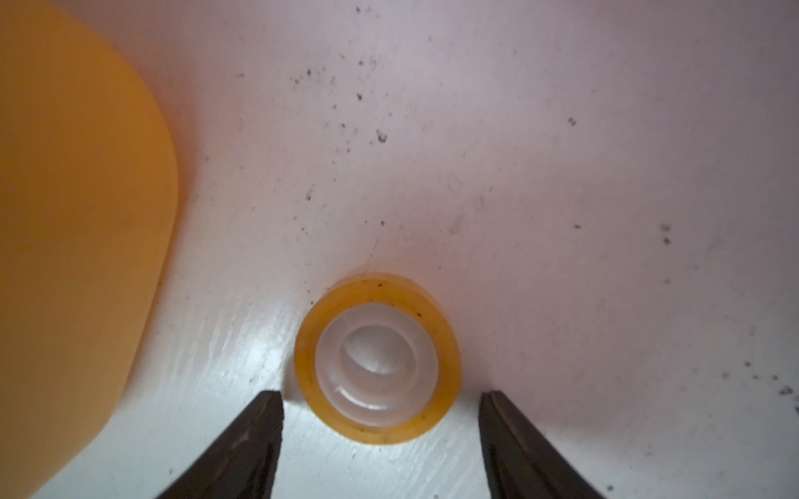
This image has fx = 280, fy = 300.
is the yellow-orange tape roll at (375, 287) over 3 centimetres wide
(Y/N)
Y.

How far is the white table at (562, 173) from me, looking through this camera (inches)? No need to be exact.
~3 inches.

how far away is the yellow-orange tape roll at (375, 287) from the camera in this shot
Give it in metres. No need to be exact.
~0.09 metres.

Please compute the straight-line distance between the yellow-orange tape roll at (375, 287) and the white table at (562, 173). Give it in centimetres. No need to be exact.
~6 centimetres.

